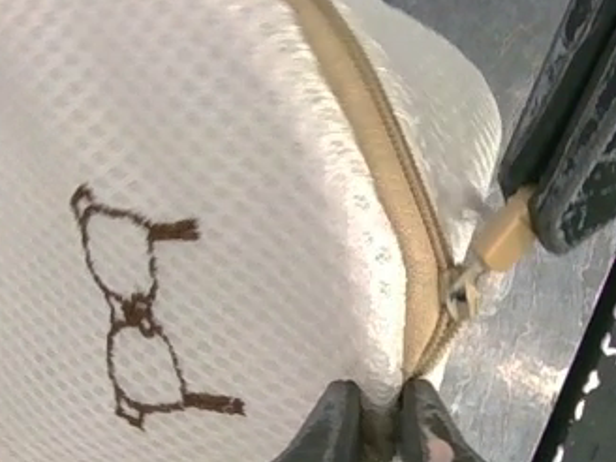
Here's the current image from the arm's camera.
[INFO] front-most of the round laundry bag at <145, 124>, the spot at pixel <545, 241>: spot at pixel <545, 241>
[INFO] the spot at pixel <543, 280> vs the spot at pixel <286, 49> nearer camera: spot at pixel <286, 49>
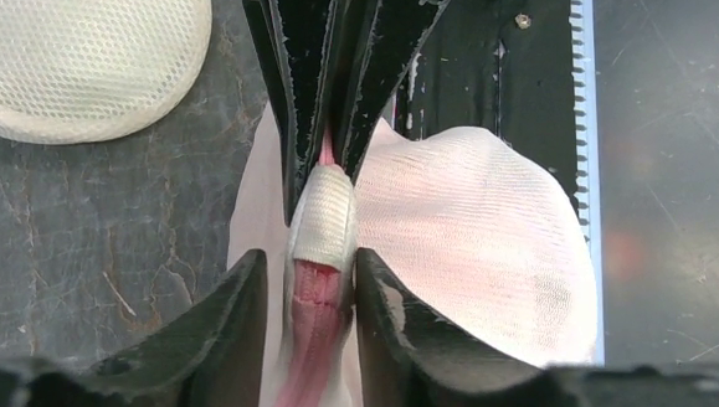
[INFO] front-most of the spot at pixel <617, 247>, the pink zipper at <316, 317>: pink zipper at <316, 317>
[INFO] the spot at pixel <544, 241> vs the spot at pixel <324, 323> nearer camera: spot at pixel <324, 323>
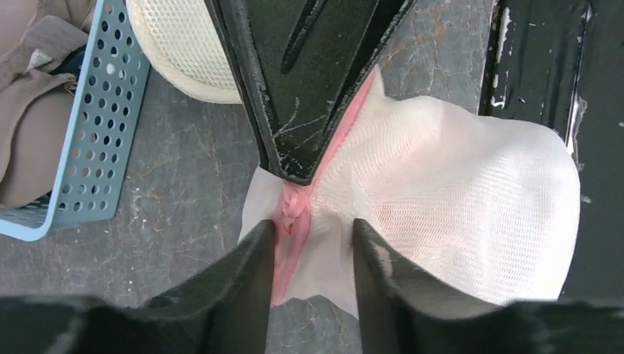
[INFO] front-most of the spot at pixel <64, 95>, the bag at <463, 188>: bag at <463, 188>
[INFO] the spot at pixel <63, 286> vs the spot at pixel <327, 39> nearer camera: spot at pixel <327, 39>
